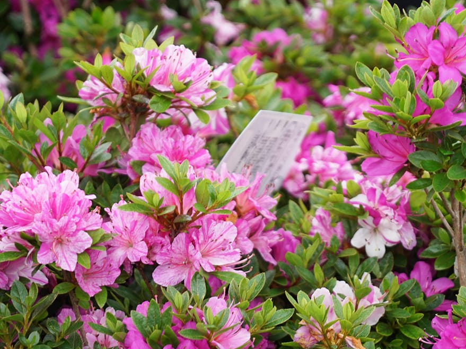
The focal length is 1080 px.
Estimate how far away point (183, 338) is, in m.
0.692
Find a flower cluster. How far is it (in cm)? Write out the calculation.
Position in the image: (383, 218)
Edges: (380, 178), (384, 253)
Apparent size = √((384 - 380)² + (253 - 178)²) = 75 px
True size ≈ 5.6 cm
Distance from the camera = focal length · true size / apparent size = 1080 · 5.6 / 75 = 80.6 cm
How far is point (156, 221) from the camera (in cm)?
73.0
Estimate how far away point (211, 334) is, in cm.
68.0
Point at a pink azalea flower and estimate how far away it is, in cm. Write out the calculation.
Position in the image: (197, 252)
Edges: (152, 276), (236, 232)
Apparent size = √((236 - 152)² + (276 - 232)²) = 95 px
True size ≈ 6.4 cm
Distance from the camera = focal length · true size / apparent size = 1080 · 6.4 / 95 = 72.8 cm
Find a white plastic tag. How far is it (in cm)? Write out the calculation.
Position in the image: (268, 146)
Edges: (239, 173), (302, 115)
Apparent size = √((302 - 239)² + (173 - 115)²) = 86 px
True size ≈ 6.8 cm
Distance from the camera = focal length · true size / apparent size = 1080 · 6.8 / 86 = 85.4 cm
